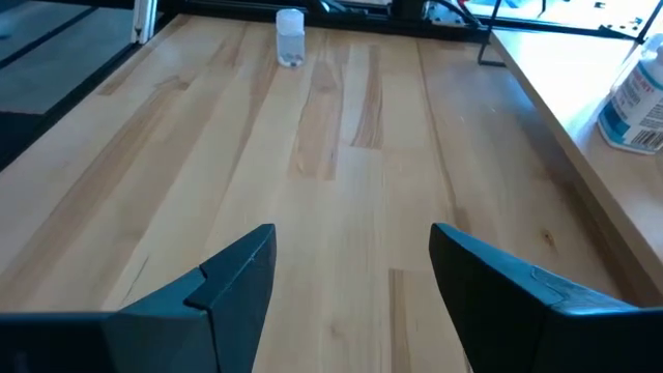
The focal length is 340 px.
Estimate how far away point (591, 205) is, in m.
0.285
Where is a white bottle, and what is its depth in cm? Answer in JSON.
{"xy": [288, 16], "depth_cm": 39.4}
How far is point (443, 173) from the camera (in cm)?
30.6
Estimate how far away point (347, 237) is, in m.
0.251
